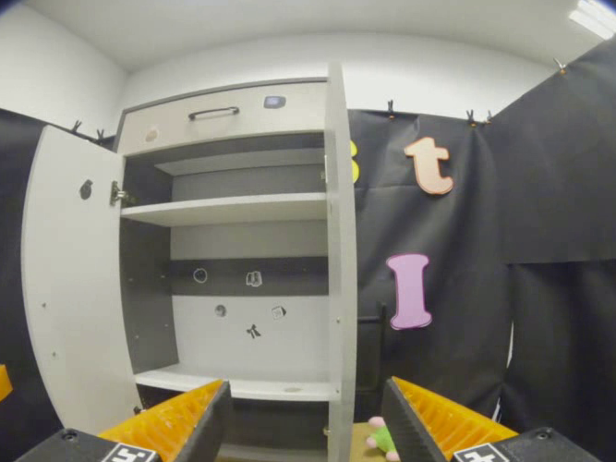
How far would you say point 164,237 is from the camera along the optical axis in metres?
0.831

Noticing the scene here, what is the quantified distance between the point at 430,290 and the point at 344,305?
878 mm

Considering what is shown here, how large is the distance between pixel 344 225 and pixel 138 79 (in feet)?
7.008

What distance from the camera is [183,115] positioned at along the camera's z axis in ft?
1.986

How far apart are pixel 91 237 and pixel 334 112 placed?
1.750ft

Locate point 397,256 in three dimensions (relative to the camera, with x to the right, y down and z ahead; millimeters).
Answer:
(333, 101, 1059)

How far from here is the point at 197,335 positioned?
2.771 feet

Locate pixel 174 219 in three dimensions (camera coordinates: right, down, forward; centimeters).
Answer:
(-34.1, -4.2, 70.4)

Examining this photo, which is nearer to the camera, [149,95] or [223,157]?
[223,157]

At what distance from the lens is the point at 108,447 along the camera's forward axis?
5.2 cm

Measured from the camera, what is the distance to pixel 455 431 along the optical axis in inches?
2.97

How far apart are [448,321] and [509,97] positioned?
1430 mm

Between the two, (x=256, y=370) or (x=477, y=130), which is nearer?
(x=256, y=370)

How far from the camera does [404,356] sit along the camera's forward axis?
996 mm

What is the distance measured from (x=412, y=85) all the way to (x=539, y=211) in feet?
2.963

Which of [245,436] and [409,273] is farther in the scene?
[409,273]

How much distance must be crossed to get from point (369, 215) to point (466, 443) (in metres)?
1.050

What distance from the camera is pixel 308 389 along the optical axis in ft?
1.908

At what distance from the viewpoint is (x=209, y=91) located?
62.2 cm

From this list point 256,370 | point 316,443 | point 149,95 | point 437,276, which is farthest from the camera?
point 149,95

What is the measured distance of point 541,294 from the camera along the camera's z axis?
798 millimetres

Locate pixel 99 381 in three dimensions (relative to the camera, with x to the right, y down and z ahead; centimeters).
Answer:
(-45.4, 34.4, 43.8)

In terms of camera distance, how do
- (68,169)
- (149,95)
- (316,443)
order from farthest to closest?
1. (149,95)
2. (316,443)
3. (68,169)
